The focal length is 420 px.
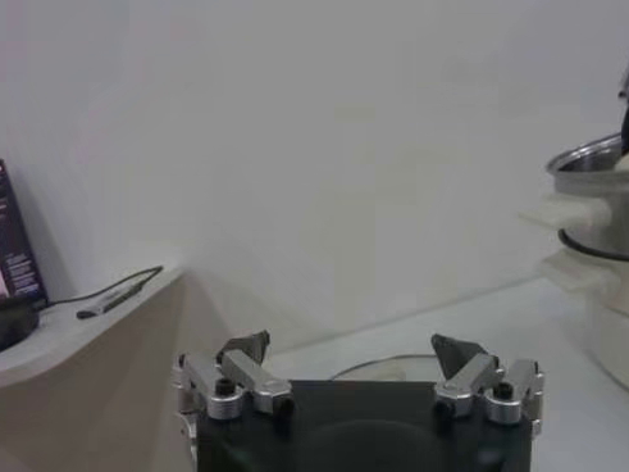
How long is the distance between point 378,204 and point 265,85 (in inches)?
10.33

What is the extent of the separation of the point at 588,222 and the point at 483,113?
380mm

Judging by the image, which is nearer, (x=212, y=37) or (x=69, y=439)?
(x=212, y=37)

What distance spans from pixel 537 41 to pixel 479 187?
0.239m

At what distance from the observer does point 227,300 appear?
2.447ft

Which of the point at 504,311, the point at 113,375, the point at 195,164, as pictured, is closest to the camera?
the point at 504,311

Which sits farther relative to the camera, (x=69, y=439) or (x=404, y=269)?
(x=69, y=439)

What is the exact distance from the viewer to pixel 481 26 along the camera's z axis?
2.083 ft

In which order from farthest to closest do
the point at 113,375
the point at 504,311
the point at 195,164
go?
the point at 113,375 > the point at 195,164 > the point at 504,311

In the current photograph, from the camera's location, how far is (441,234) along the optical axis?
701 millimetres

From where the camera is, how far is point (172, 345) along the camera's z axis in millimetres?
769

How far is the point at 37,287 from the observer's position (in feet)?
2.373

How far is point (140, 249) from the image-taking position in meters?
0.736

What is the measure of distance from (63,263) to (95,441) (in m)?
0.348

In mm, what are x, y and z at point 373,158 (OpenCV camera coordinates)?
(97, -126, 684)

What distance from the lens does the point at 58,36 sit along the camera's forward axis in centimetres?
67.5

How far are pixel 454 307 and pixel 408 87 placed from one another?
0.365 meters

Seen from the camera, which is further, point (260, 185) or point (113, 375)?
point (113, 375)

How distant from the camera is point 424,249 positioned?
2.322 feet

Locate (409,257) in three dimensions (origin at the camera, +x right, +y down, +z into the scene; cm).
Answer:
(16.2, 3.6, 71.2)

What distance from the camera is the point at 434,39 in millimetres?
643

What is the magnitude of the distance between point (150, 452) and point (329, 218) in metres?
0.565

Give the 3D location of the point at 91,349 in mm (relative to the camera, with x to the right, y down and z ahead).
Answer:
(-401, 204, 775)
